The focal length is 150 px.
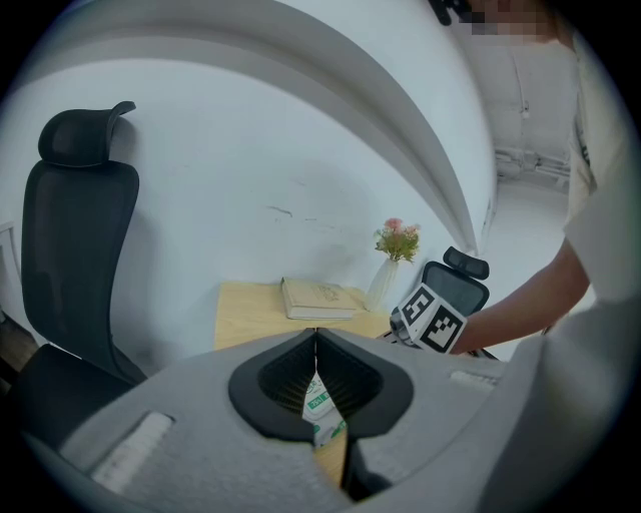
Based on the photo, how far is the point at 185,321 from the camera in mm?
394

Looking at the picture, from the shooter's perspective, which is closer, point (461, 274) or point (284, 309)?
point (284, 309)

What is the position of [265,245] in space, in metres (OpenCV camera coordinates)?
(-0.171, -0.028, 0.456)

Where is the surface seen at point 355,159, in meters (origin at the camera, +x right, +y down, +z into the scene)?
(0.126, -0.347, 0.489)

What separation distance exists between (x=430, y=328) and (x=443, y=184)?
1.056m

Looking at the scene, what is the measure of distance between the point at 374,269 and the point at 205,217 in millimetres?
739

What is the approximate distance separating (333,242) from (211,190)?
0.431 metres

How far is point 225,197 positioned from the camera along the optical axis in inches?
13.97

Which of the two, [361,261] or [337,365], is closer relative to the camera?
[337,365]

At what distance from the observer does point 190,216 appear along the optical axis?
1.067 feet

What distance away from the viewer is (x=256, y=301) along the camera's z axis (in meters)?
0.402

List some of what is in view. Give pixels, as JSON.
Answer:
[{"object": "pack", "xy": [318, 408]}]

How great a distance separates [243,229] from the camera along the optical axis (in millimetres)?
409

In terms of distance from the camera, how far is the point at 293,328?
355 millimetres

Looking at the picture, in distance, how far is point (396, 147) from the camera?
1.821ft

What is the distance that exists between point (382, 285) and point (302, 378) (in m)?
0.502

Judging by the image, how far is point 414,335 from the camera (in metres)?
0.158

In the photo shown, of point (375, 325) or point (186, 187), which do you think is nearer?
point (186, 187)
